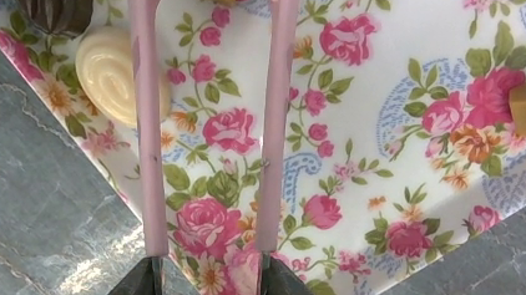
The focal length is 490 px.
**Is the gripper situated to the left of the tray located at column 421, row 26? Reply YES or NO.**
YES

**Quick check: if the gripper pushes 1.3 inches straight ahead, do the fingertips stop short of the tray located at column 421, row 26? Reply YES or NO.**
YES

